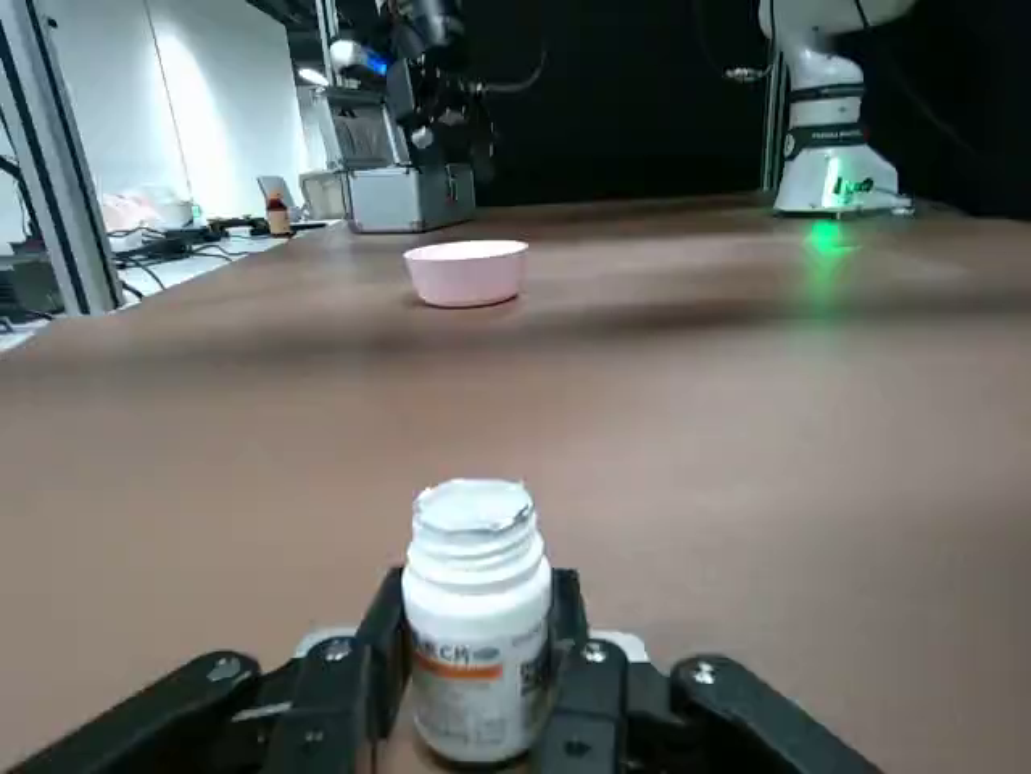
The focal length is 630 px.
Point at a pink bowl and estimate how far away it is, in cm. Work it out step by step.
Position in the image: (456, 274)
Endpoints: (409, 274), (522, 274)
Size in the image = 522 − 409 = 113 px
Physical size ≈ 10.5 cm
Distance = focal length × physical size / size in the image = 630 × 10.5 / 113 = 58.5 cm
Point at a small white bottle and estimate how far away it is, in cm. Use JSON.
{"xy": [477, 571], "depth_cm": 12.4}
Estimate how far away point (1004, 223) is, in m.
0.874
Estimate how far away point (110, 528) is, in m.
0.248
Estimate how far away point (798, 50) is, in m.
1.035
